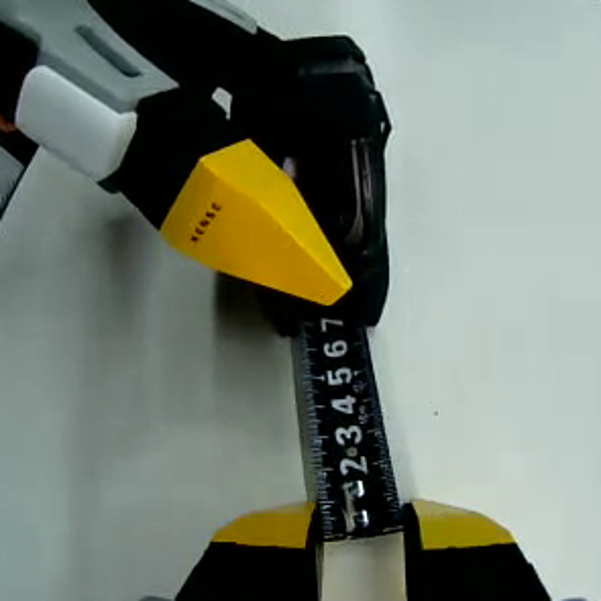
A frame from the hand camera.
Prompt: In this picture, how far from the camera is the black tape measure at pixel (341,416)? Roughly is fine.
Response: around 13 cm

